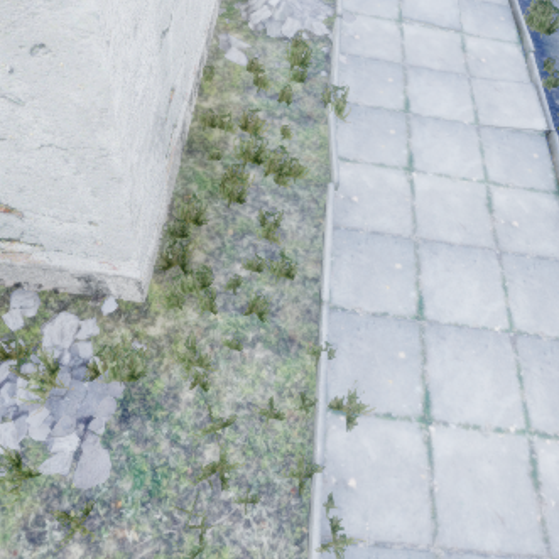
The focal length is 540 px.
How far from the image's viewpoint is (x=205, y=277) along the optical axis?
532cm

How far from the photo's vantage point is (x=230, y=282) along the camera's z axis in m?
5.48

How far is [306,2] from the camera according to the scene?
780 cm

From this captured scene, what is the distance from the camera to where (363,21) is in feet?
25.6

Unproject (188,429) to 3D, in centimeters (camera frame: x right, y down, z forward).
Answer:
(-78, 125, 497)

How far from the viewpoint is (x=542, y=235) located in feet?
21.1

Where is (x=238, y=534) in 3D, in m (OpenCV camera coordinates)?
(-0.31, 1.97, 4.69)

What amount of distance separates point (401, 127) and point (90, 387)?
15.7 feet

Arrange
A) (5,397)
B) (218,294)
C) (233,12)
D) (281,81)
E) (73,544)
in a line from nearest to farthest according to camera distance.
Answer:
(73,544) < (5,397) < (218,294) < (281,81) < (233,12)

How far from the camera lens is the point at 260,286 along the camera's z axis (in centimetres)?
564

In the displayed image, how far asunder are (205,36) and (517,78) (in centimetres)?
473

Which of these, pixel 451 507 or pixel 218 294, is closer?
pixel 451 507

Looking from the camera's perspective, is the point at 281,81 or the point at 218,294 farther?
the point at 281,81

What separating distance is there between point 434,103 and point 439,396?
4.04 metres

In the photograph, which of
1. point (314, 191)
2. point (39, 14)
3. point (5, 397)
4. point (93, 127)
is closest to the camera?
point (39, 14)

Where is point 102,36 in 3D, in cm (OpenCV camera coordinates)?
(-87, -120, 254)

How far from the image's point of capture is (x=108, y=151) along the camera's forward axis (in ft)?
11.0

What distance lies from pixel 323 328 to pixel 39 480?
8.76 ft

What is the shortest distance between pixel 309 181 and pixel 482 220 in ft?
7.01

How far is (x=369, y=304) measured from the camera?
18.8 feet

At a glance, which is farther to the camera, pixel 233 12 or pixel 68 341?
pixel 233 12

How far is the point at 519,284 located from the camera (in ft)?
19.9

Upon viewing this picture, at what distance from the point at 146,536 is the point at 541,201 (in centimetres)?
564
